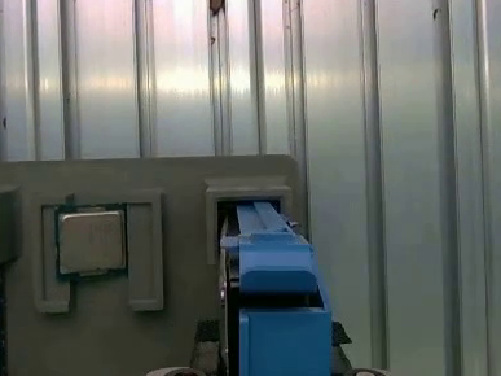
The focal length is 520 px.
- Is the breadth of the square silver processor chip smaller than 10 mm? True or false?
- false
